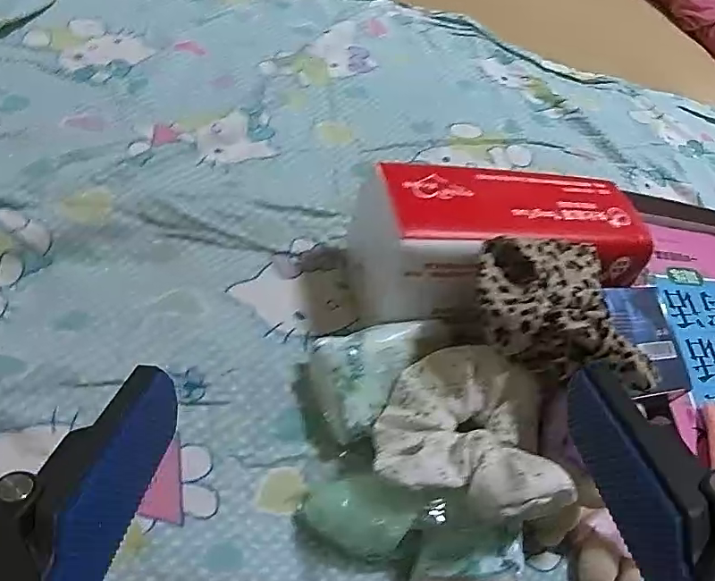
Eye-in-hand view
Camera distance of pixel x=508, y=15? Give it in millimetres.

660

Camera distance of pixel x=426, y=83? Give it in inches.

20.0

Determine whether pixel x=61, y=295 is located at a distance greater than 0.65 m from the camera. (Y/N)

N

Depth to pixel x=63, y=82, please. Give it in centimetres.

37.7

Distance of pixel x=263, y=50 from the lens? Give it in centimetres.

47.0

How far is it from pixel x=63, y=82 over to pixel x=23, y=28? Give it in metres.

0.101

